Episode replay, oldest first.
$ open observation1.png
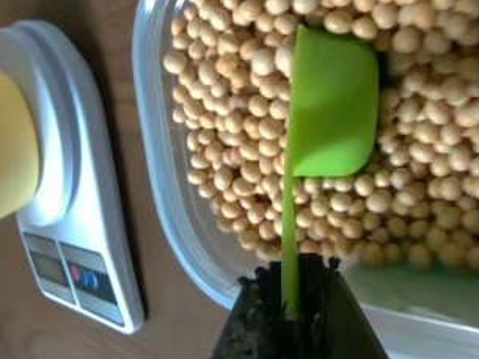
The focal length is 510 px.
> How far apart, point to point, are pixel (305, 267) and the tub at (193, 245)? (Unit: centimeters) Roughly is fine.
~9cm.
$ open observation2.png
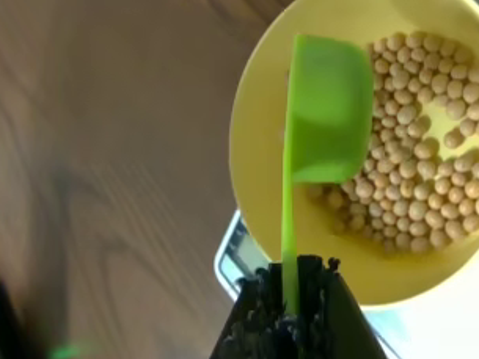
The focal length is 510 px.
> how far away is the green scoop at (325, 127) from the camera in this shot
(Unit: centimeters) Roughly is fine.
~13cm.
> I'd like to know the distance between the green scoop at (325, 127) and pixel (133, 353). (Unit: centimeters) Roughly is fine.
~33cm.
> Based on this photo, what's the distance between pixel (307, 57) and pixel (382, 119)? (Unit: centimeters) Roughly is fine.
~8cm.
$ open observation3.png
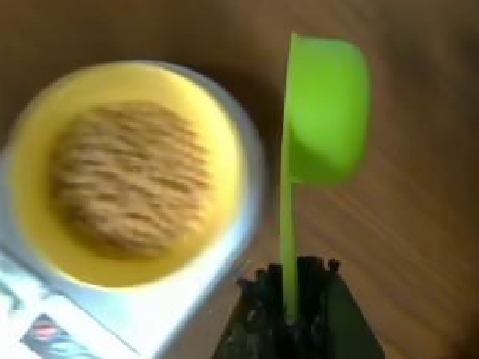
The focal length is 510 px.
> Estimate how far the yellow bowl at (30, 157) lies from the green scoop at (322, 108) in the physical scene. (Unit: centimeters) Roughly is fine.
~21cm.
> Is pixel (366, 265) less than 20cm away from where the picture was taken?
No.
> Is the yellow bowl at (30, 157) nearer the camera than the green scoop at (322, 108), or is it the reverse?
The green scoop.
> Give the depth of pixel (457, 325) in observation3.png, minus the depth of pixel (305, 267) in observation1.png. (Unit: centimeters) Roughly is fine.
28cm.
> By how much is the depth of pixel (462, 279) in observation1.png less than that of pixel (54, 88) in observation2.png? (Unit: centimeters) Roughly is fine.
38cm.
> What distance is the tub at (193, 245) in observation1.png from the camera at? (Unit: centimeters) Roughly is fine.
~18cm.
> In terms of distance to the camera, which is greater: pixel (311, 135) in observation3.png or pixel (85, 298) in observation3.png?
Pixel (85, 298) in observation3.png.
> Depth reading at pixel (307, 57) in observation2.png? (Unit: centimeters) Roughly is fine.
~13cm.
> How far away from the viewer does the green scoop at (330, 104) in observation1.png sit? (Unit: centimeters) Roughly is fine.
~13cm.
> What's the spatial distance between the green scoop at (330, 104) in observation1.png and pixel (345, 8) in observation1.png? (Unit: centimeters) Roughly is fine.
~3cm.
